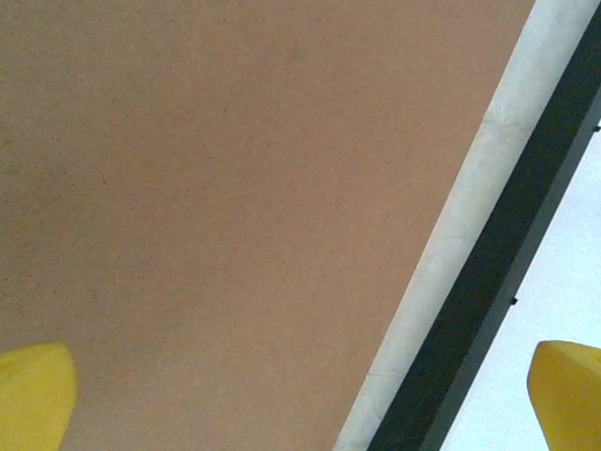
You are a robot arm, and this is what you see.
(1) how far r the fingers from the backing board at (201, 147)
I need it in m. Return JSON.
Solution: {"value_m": 0.087}
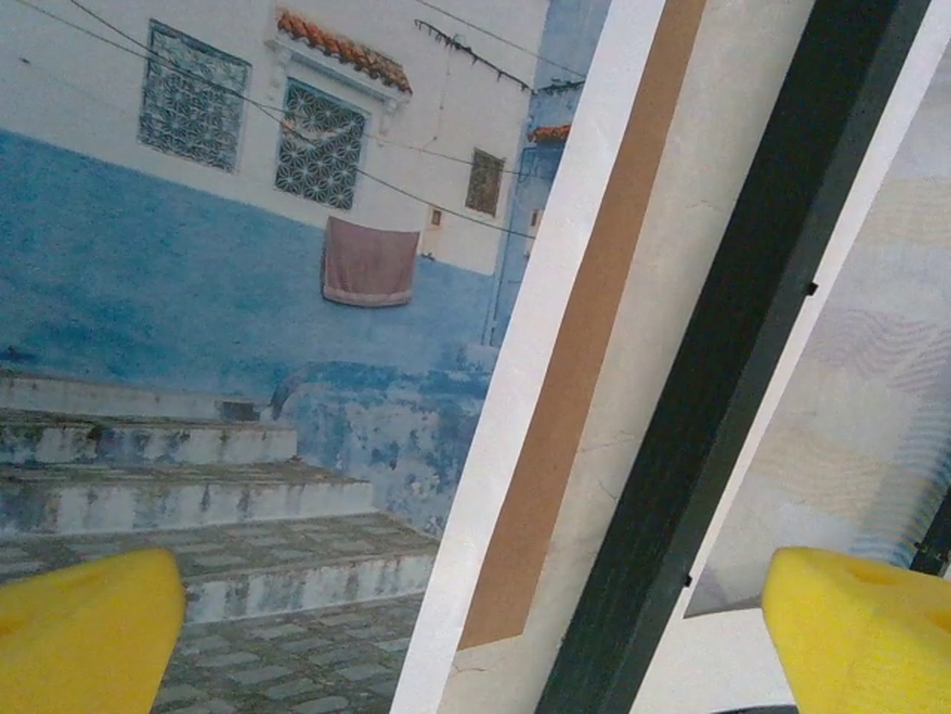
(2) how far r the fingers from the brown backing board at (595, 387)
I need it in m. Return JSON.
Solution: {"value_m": 0.106}
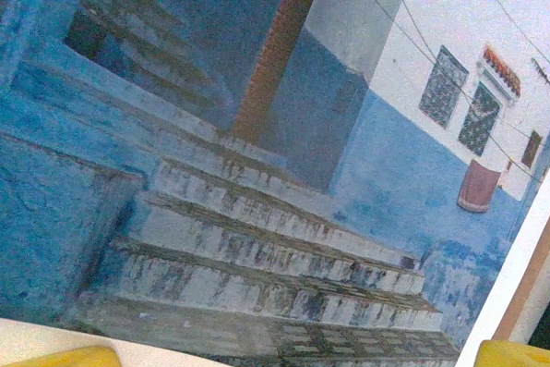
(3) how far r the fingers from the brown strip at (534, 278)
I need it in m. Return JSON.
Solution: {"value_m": 0.164}
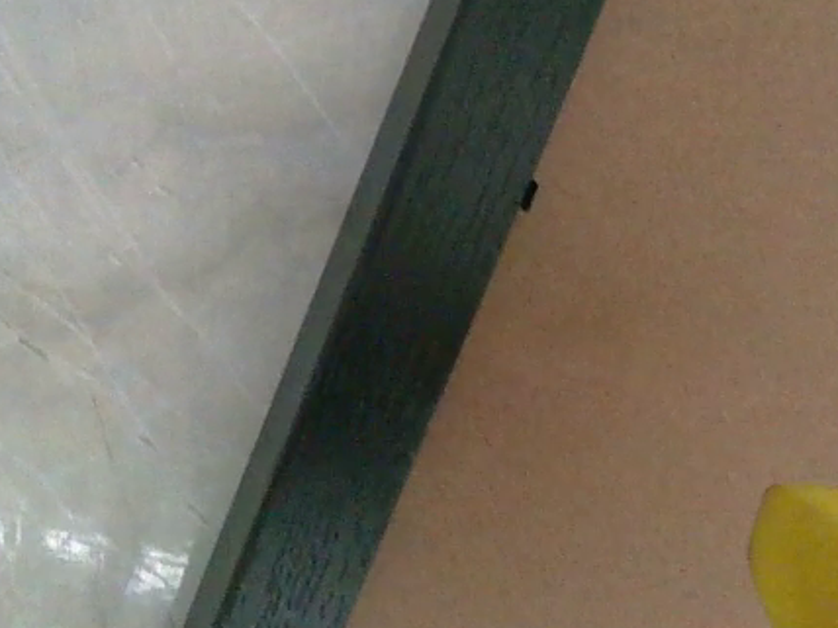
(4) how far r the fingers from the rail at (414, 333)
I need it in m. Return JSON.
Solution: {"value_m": 0.033}
